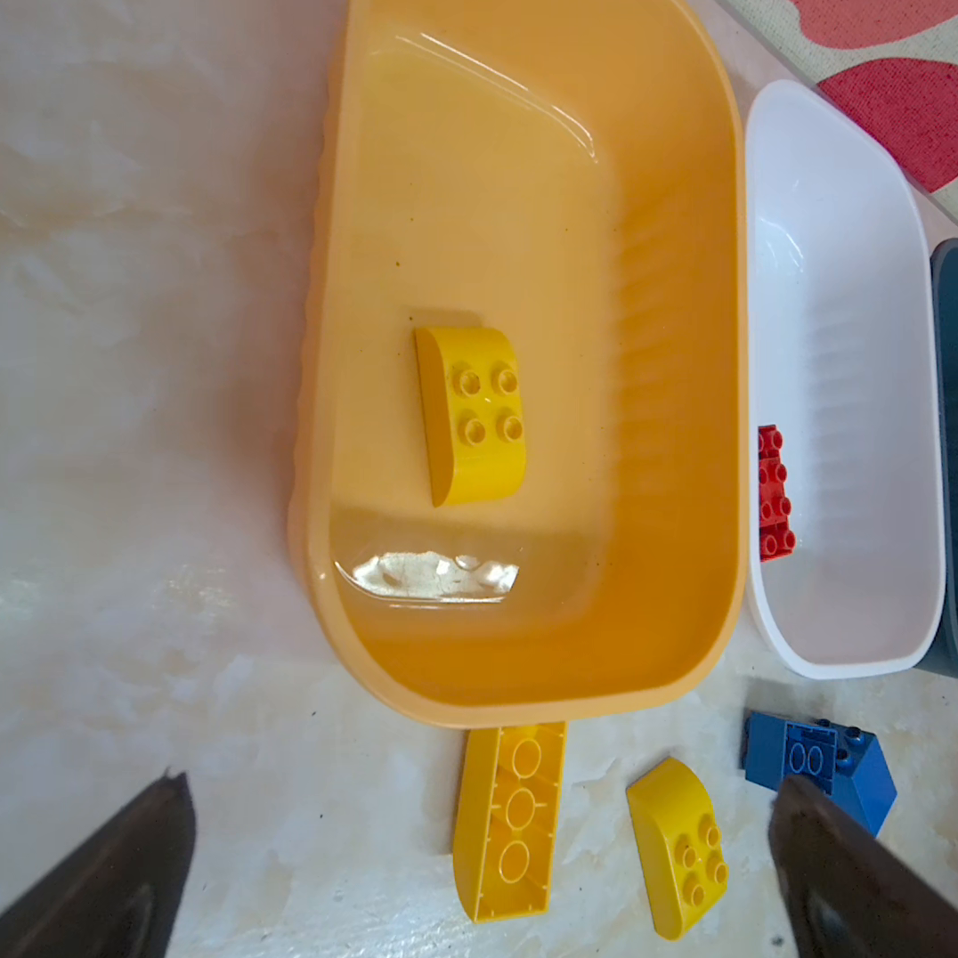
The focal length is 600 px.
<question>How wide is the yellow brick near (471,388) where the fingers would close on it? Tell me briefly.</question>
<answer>Looks like 3.7 cm.</answer>
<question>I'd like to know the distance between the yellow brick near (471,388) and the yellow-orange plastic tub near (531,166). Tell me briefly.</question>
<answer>Roughly 11.1 cm in a straight line.</answer>
